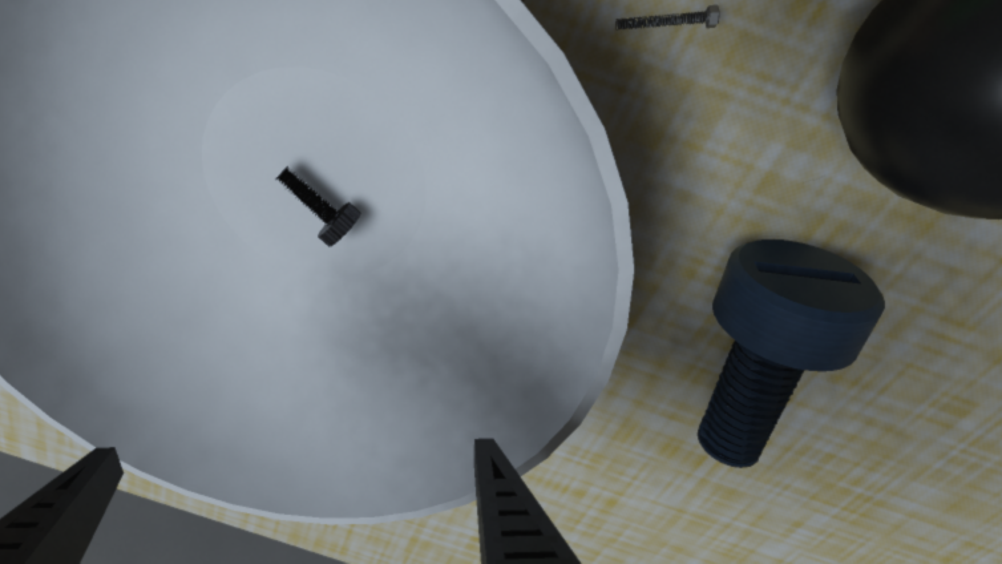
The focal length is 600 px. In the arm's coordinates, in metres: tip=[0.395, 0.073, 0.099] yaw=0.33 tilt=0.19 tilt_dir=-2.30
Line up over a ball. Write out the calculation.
Ball: at (936, 84)
Where the gripper would land: (378, 265)
Gap right in the image ~ 0.118 m
Gap up in the image ~ 0.077 m
Image right, in the arm's axes = (cos(yaw), sin(yaw)) = (cos(0.33), sin(0.33)) = (0.946, 0.324)
Image up, in the arm's axes = (-sin(yaw), cos(yaw)) = (-0.324, 0.946)
Move = gap right * image right + gap up * image up = 0.118 * (0.946, 0.324) + 0.077 * (-0.324, 0.946) = (0.087, 0.111) m
Target = tip + move = (0.395, 0.073) + (0.087, 0.111) = (0.482, 0.184) m
Length of the move = sqrt(0.087**2 + 0.111**2) = 0.141 m
Lined up before the move (within 0.02 m)? 0.141 >= 0.02, so no
